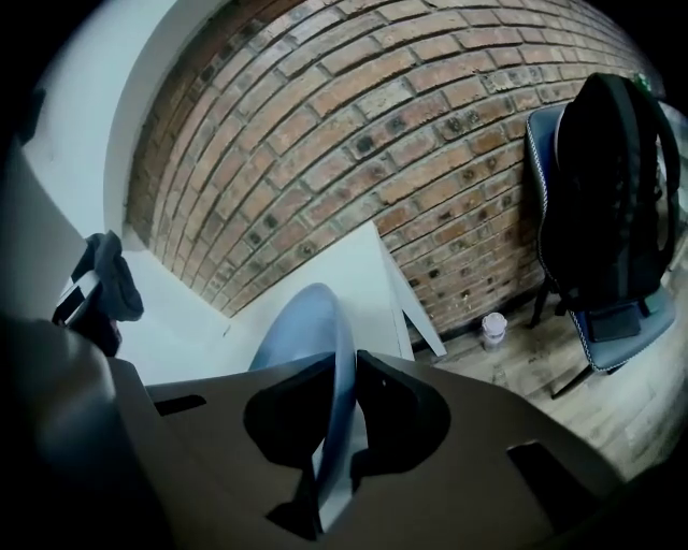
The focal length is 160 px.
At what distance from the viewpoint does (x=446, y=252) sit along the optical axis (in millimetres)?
415

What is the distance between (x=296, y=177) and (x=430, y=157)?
293 millimetres

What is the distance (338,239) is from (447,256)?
1.025ft

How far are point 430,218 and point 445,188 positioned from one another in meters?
0.079

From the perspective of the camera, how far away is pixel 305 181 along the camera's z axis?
324 millimetres

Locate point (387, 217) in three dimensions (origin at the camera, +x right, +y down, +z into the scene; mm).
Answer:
(95, -135, 368)

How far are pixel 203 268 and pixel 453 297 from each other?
925 mm

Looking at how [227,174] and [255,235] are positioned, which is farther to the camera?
[255,235]

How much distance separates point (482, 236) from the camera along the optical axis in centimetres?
37.5

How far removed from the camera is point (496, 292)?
50.1 centimetres

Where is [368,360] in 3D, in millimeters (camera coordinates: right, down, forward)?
(13, 53, 94)

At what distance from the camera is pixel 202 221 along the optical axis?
1.265 feet

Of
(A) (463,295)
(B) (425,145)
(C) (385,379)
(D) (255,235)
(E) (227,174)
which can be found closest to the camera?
(C) (385,379)

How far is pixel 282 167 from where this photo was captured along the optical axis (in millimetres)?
305

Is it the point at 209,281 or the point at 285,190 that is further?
the point at 209,281

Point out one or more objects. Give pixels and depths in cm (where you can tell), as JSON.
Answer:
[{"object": "small cup", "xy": [495, 328]}, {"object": "cloth", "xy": [110, 278]}, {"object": "black backpack", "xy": [608, 184]}, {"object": "blue plate", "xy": [306, 328]}, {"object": "white table", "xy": [345, 269], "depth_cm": 32.5}]

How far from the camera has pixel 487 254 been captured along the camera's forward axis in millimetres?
406

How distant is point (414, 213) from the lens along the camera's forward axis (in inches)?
14.05
